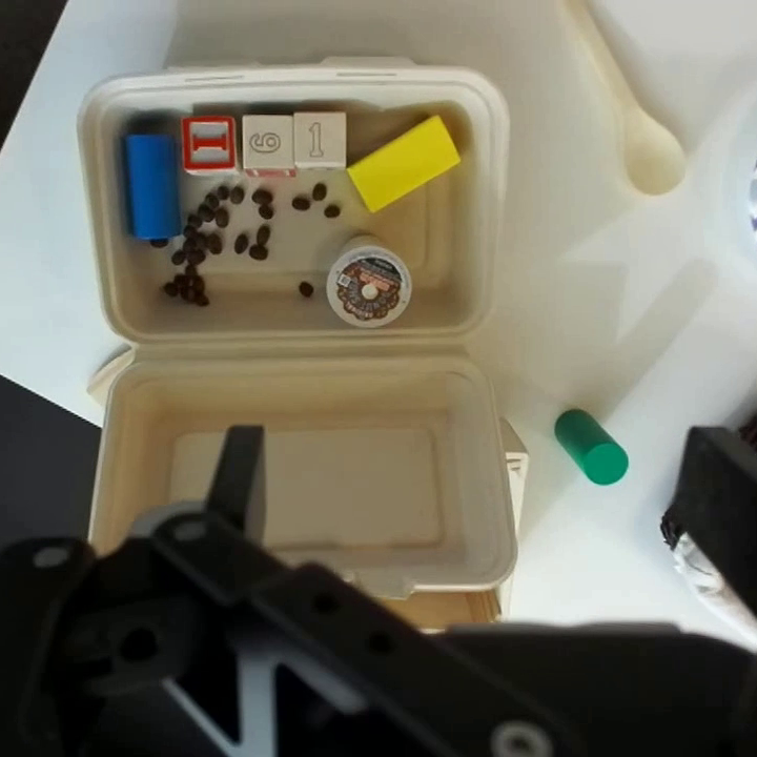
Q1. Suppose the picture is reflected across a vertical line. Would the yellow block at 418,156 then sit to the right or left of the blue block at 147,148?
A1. Left

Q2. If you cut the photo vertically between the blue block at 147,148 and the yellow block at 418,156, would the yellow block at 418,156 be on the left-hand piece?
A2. No

